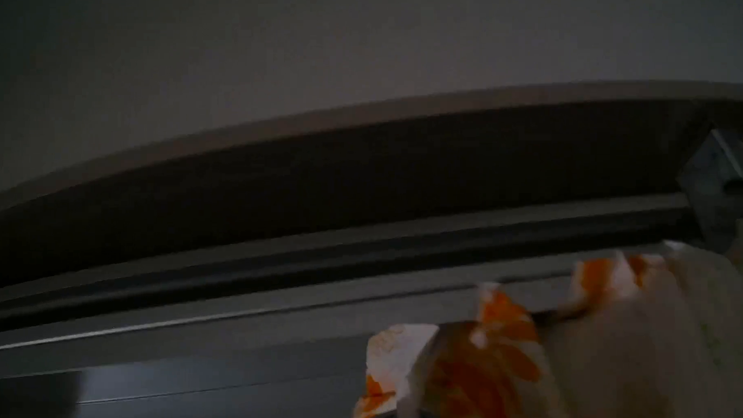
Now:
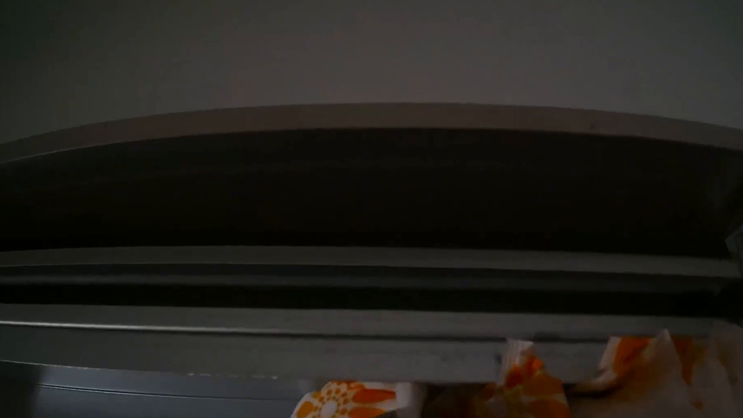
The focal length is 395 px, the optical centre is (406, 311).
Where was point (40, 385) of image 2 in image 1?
[78, 403]
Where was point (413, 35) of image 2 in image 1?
[374, 35]
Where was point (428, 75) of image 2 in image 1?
[393, 70]
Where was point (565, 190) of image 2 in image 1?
[524, 154]
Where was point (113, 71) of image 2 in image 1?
[100, 106]
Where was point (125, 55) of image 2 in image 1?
[108, 90]
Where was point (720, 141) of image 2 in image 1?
[651, 92]
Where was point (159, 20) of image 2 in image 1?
[133, 52]
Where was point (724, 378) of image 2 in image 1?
[673, 284]
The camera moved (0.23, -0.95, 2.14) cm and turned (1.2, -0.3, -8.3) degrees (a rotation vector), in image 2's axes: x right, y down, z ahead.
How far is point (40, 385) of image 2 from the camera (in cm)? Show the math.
In image 1: (78, 403)
Lens distortion: too large to triangulate
Depth ≈ 18.1 cm
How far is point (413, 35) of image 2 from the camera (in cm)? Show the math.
In image 1: (374, 35)
Lens distortion: too large to triangulate
Depth ≈ 21.7 cm
